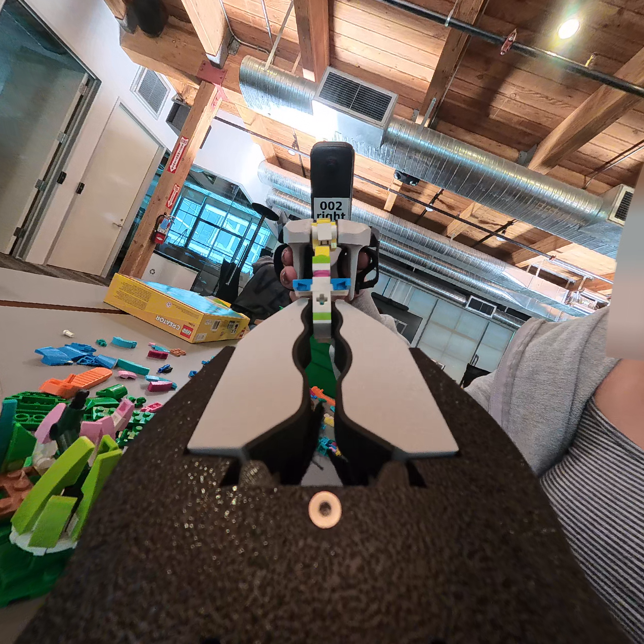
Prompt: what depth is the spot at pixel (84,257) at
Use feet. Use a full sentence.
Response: The camera depth at the spot at pixel (84,257) is 13.2 ft.

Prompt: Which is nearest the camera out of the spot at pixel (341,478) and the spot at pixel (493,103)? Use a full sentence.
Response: Of the spot at pixel (341,478) and the spot at pixel (493,103), the lower depth value goes to the spot at pixel (341,478).

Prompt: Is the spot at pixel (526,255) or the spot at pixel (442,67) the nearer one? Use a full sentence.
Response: Of the spot at pixel (526,255) and the spot at pixel (442,67), nearest the camera position is the spot at pixel (442,67).

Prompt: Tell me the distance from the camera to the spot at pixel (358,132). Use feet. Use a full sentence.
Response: The spot at pixel (358,132) has a depth from the camera of 8.3 ft.

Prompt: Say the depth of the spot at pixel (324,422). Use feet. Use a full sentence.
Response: The distance between the lens and the spot at pixel (324,422) is 1.3 ft.

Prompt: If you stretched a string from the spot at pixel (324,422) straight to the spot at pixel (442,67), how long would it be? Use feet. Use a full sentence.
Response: The distance separating the spot at pixel (324,422) and the spot at pixel (442,67) is roughly 9.7 ft.

